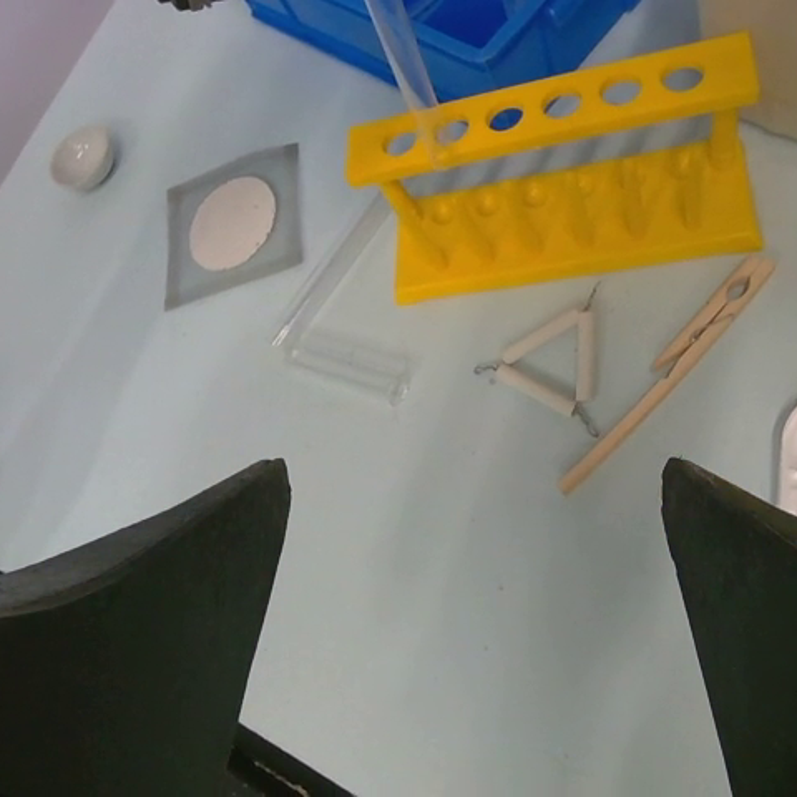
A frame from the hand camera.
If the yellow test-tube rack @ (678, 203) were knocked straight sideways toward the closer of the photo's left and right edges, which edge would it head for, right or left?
Right.
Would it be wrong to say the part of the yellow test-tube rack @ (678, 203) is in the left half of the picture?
Yes.
